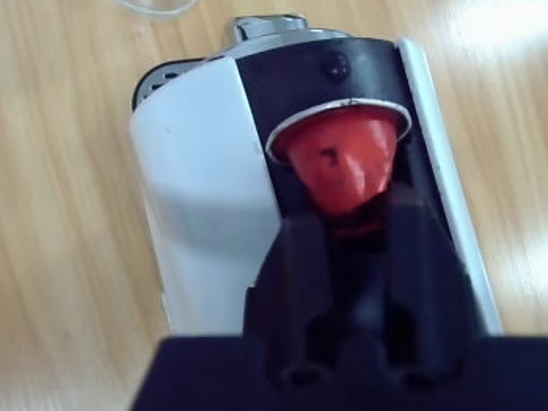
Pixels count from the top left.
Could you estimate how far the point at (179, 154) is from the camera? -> 13.4cm.
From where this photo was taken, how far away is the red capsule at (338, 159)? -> 10.9cm.
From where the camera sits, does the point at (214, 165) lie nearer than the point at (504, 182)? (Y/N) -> Y.
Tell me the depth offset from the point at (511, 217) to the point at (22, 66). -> -7.9cm.
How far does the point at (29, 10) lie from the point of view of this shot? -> 32.1cm.
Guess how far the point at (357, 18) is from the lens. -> 38.1cm.
